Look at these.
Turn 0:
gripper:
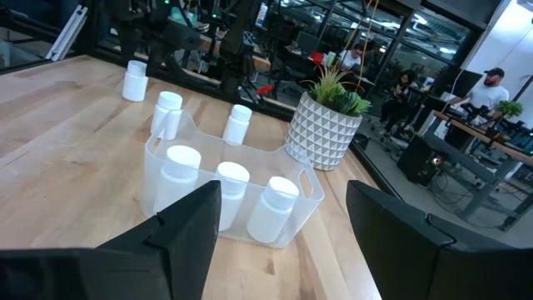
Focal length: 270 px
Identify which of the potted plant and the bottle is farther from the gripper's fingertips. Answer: the potted plant
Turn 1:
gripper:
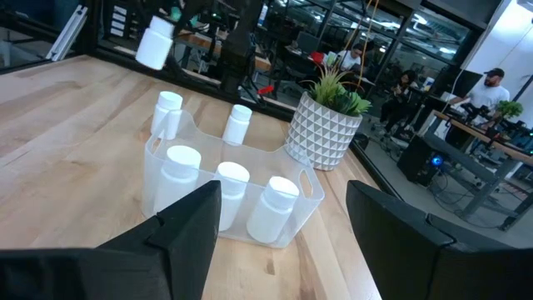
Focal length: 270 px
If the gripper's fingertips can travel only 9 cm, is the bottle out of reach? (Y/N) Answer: Y
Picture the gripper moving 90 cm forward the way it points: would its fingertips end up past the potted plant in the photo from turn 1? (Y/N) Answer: Y
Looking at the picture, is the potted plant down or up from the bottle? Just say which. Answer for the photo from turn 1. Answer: up
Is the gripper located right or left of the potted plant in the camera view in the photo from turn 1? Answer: left
